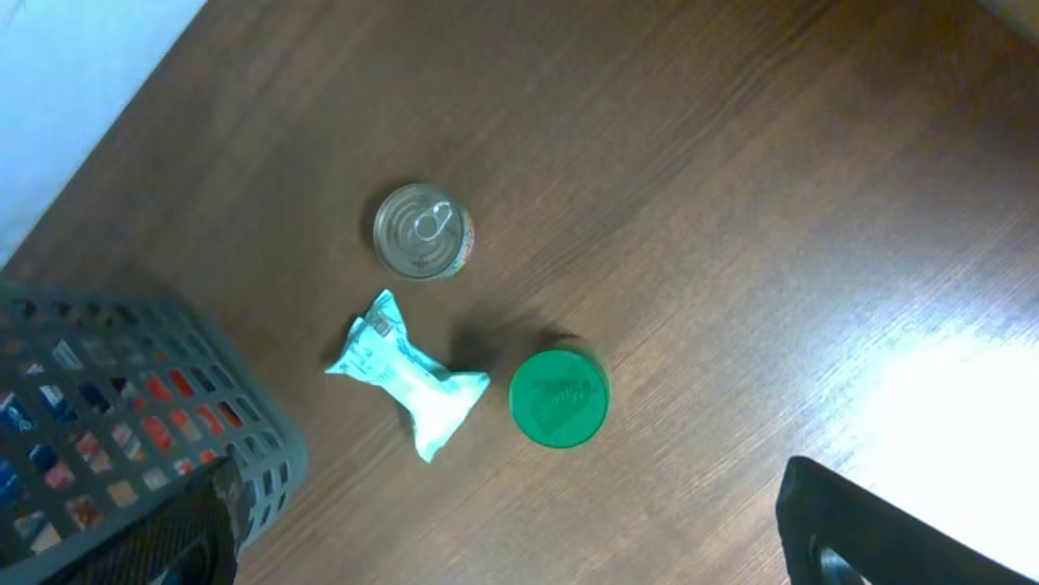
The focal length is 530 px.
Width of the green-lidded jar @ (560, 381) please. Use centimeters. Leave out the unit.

6.9

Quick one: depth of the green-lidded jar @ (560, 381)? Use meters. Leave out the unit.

0.345

